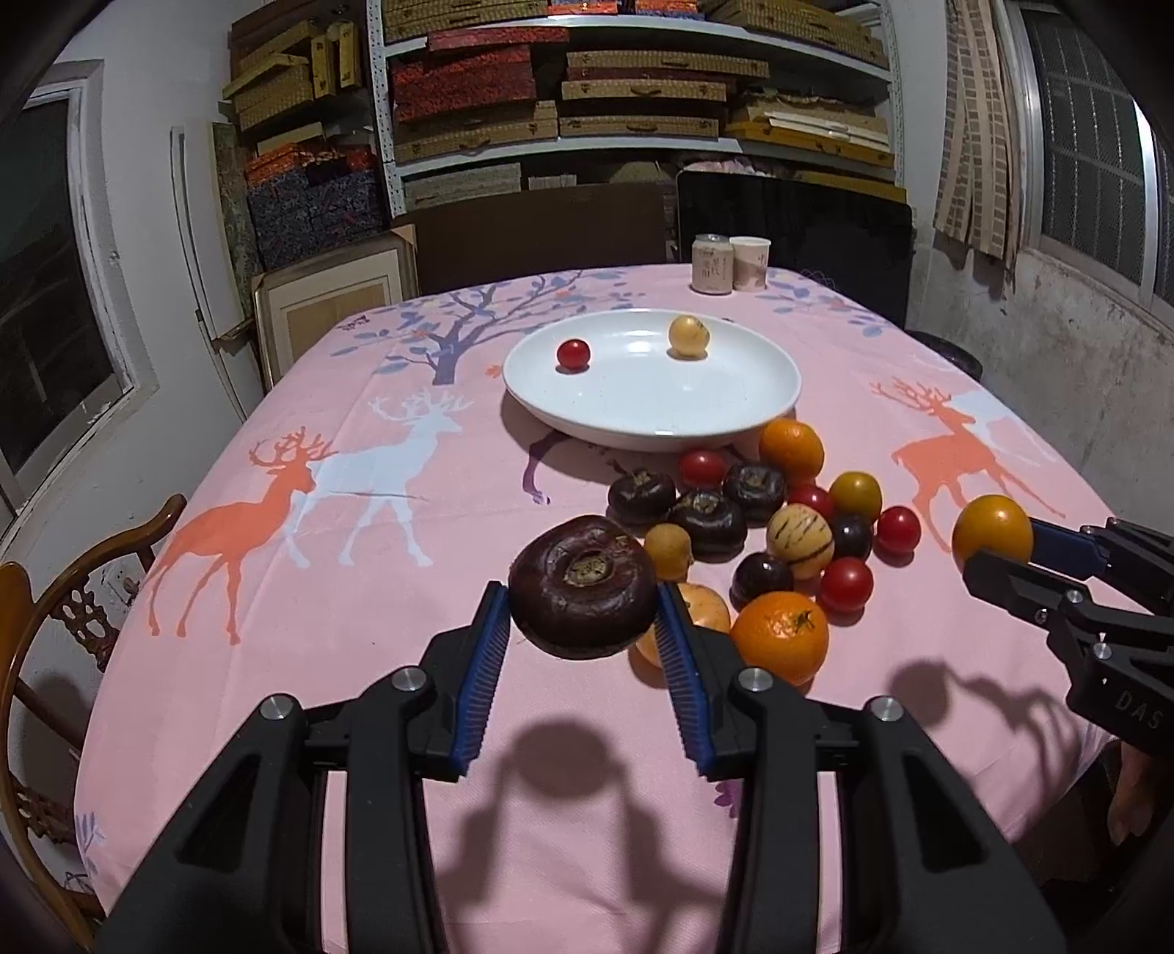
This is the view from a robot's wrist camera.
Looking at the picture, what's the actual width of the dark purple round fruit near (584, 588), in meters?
0.040 meters

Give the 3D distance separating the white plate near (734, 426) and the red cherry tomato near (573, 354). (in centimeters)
18.7 centimeters

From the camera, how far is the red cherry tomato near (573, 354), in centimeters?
41.1 centimeters

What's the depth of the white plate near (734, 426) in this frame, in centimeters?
28.3 centimeters

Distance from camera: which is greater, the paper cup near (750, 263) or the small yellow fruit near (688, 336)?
the paper cup

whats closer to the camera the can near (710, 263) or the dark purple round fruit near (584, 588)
the dark purple round fruit

